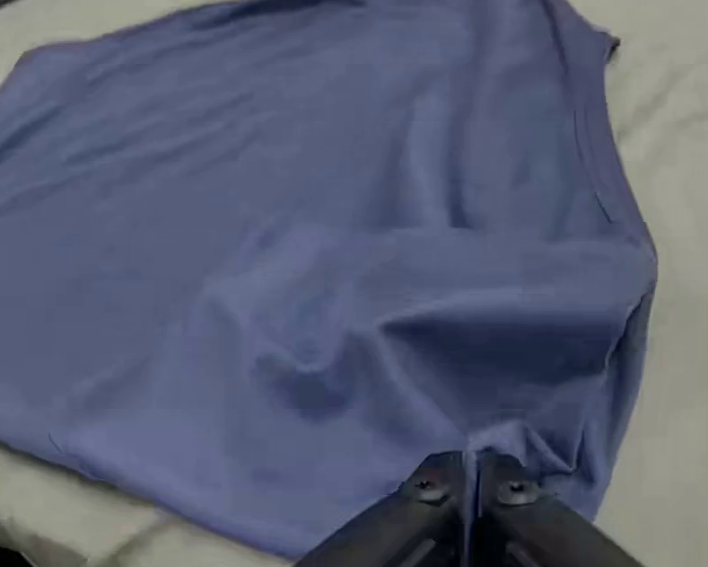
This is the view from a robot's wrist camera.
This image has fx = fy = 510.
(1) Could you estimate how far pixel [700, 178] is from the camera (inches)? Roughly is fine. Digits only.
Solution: 7
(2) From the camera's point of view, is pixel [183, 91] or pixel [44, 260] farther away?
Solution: pixel [183, 91]
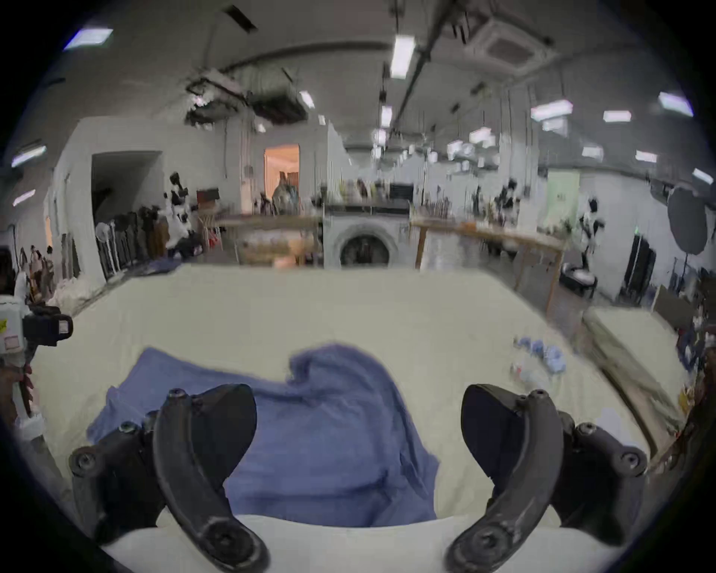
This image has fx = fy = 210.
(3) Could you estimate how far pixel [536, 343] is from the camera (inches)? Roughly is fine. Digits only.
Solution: 18
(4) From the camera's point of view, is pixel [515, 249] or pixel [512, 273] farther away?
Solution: pixel [515, 249]
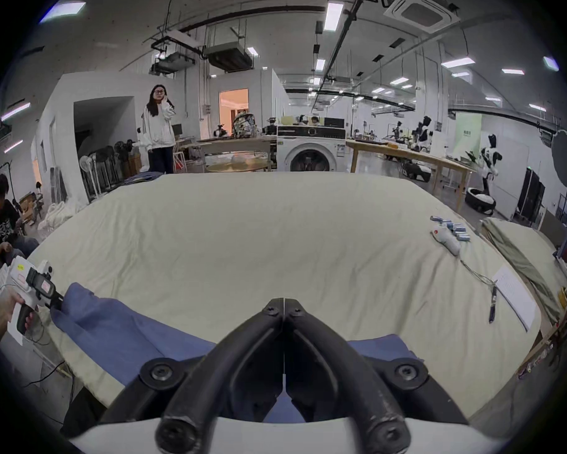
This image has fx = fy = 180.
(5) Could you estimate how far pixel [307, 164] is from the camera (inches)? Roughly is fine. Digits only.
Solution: 58
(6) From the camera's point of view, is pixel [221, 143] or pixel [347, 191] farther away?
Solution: pixel [221, 143]
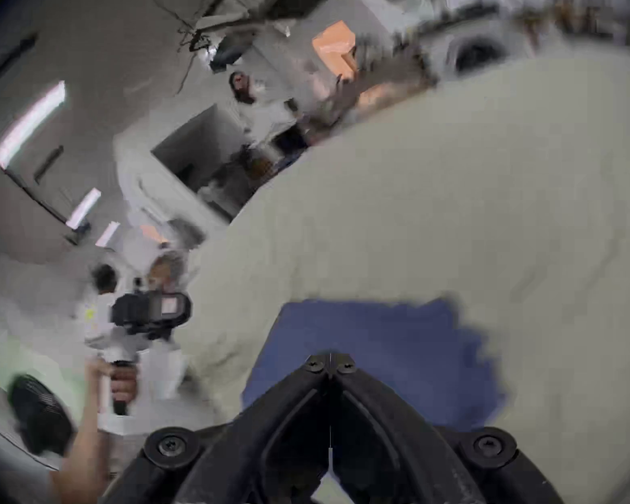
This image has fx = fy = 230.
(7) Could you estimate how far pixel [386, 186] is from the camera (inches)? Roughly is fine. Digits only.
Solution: 15
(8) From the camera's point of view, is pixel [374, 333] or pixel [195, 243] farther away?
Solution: pixel [195, 243]
